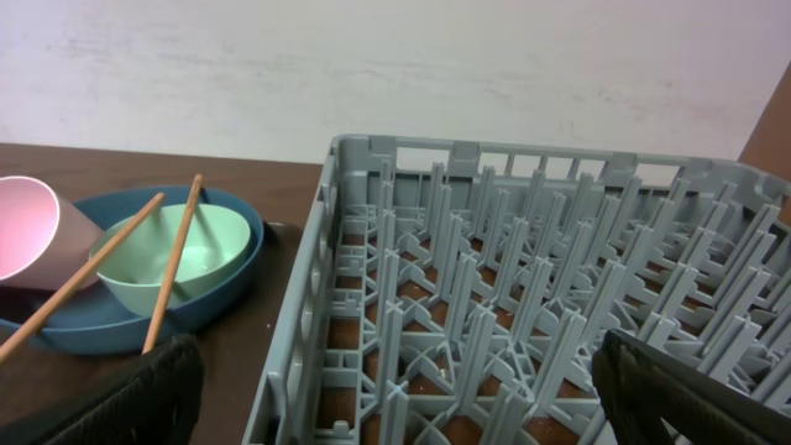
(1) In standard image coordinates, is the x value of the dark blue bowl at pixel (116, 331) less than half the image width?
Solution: Yes.
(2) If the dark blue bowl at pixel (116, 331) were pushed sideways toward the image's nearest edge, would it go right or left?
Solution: Left.
